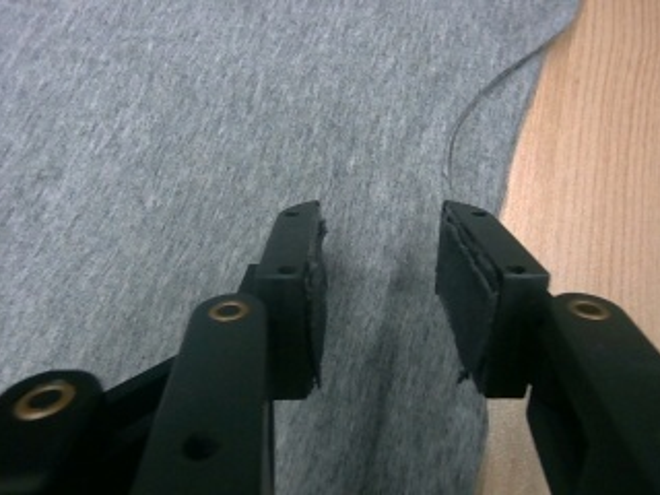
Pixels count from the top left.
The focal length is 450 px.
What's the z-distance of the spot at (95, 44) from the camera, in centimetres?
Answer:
13.7
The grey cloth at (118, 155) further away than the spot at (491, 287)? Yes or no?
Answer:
yes
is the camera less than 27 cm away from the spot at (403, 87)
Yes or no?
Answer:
yes
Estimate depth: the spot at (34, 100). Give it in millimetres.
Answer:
131
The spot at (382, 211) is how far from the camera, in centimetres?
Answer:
11.0
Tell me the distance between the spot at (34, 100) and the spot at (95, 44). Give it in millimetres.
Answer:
25
